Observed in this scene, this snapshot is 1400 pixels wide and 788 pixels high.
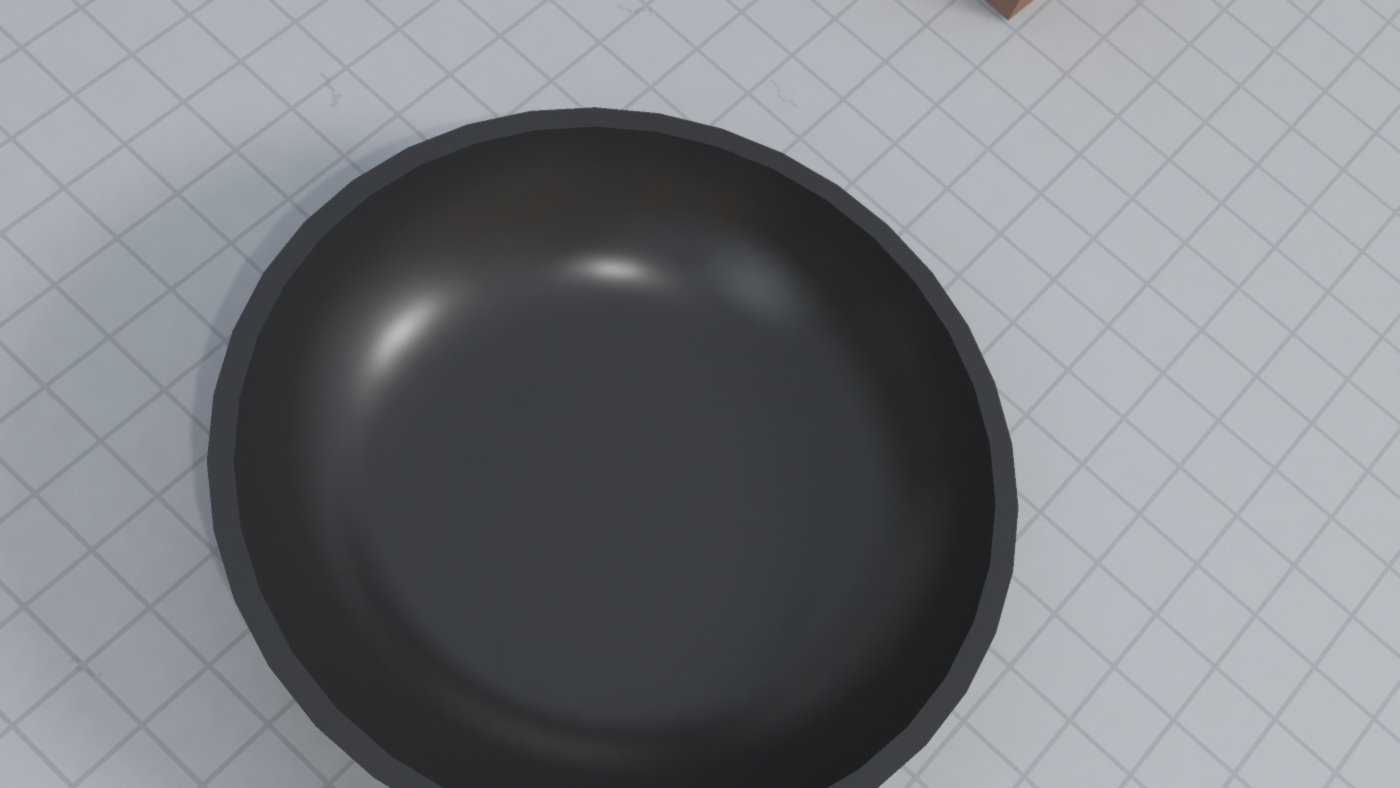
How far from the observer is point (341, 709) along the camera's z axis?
0.210 meters

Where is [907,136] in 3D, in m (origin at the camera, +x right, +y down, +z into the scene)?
(0.031, -0.039, 0.284)

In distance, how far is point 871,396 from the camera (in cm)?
25.2

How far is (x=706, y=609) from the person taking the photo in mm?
241

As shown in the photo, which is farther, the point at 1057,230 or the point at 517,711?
the point at 1057,230

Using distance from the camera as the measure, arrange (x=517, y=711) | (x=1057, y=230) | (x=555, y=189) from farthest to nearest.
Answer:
(x=1057, y=230) > (x=555, y=189) > (x=517, y=711)

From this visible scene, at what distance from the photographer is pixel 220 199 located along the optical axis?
25.7 cm

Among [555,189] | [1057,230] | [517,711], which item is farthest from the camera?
[1057,230]

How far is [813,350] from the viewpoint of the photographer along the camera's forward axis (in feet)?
0.838

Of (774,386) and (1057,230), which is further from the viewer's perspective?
(1057,230)

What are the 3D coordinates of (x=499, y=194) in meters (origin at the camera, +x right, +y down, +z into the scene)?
(-0.026, -0.026, 0.249)

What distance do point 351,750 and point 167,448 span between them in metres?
0.055

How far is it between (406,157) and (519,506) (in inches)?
1.84

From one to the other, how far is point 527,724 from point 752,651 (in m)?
0.030

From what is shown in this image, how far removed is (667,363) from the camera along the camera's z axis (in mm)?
255

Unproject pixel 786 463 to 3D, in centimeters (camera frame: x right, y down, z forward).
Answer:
(1.2, 0.9, 25.2)

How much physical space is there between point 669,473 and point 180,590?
0.063 meters

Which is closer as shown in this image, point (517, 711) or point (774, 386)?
point (517, 711)

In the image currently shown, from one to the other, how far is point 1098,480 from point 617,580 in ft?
0.235

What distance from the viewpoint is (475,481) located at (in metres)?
0.243

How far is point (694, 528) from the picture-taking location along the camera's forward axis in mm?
246

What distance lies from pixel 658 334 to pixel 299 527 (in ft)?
0.186

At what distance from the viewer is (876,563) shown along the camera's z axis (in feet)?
0.801
